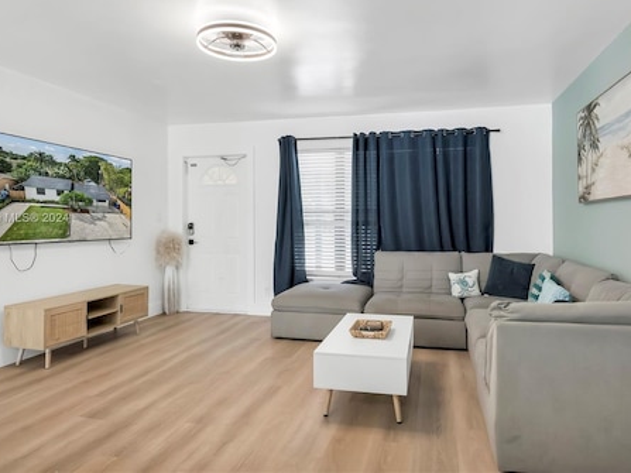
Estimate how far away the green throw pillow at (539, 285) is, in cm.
344.1
